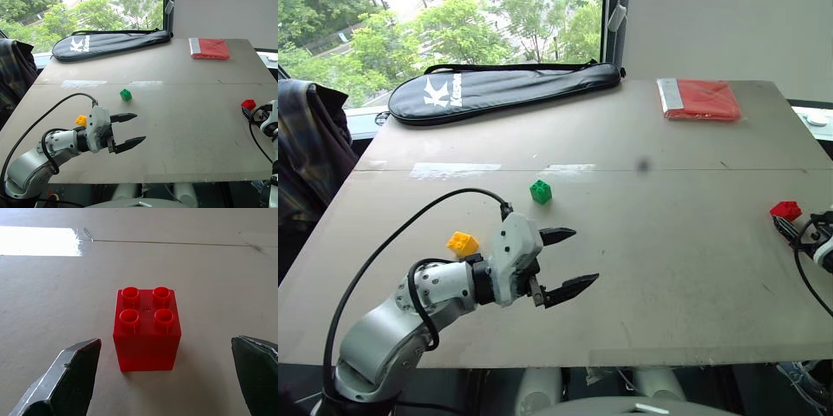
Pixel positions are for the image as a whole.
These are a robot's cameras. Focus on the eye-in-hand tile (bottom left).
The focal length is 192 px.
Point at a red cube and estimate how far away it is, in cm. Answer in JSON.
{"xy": [146, 329], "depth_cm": 10.0}
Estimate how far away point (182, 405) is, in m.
0.108
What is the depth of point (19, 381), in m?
0.112
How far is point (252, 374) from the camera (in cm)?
7.9
